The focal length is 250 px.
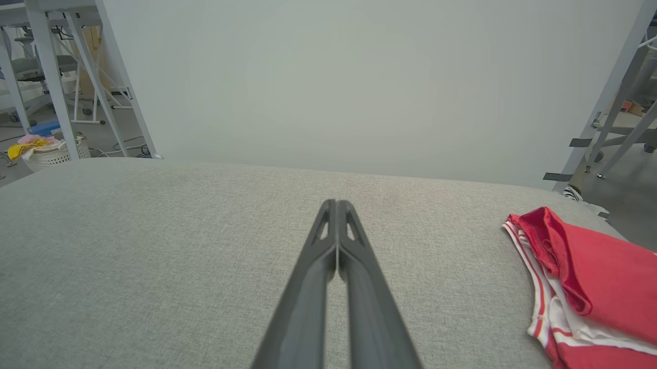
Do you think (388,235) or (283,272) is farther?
(388,235)

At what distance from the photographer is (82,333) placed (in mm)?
209

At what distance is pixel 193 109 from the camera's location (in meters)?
0.720

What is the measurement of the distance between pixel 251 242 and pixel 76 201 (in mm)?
314

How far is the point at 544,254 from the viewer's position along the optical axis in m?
0.250

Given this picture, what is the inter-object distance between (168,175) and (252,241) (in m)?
0.263

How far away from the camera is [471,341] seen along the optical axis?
7.99 inches

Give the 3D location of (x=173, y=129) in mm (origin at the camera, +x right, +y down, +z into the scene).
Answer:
(-474, -166, 774)

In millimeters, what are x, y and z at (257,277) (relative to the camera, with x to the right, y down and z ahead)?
(-70, 95, 255)

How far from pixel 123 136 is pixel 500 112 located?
218.6 cm

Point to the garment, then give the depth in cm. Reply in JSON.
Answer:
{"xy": [591, 286], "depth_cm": 19.5}

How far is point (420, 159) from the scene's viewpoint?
65.2cm

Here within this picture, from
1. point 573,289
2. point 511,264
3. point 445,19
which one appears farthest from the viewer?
point 445,19

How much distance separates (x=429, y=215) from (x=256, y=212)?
0.237 meters

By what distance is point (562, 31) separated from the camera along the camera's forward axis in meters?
0.455

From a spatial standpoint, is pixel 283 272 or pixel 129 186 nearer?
pixel 283 272

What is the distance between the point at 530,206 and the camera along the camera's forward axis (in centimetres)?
37.7

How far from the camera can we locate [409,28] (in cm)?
51.0
